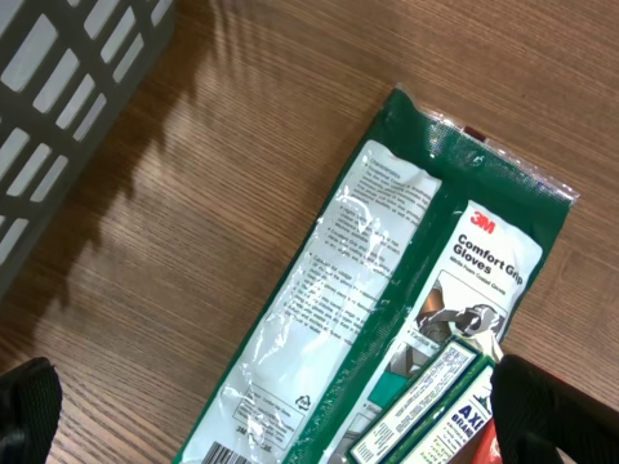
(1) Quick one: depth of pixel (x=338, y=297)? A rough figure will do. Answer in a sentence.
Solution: The z-distance from the camera to pixel (x=338, y=297) is 0.24 meters.
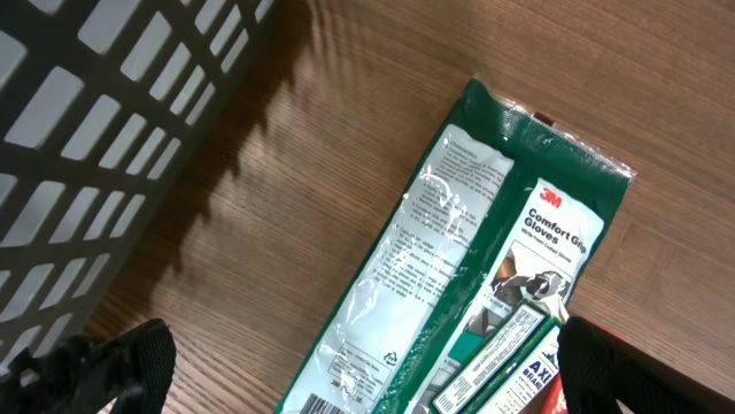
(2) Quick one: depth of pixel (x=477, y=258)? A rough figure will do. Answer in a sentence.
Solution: The z-distance from the camera to pixel (x=477, y=258) is 0.24 meters.
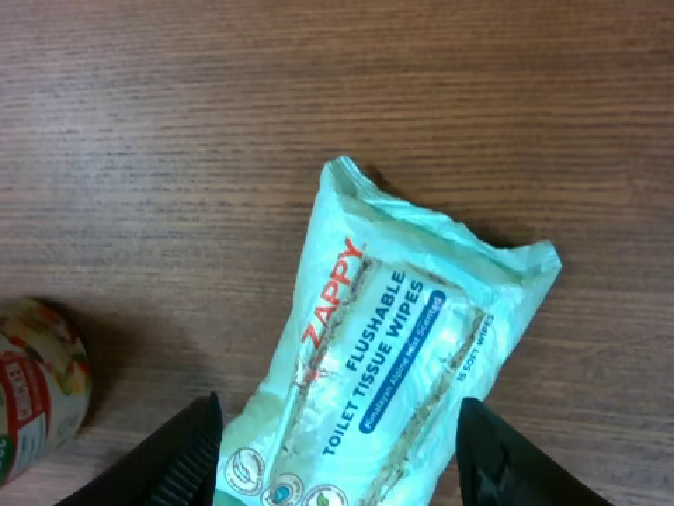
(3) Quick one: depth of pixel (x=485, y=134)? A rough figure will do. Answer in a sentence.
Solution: The z-distance from the camera to pixel (x=485, y=134) is 0.15 meters.
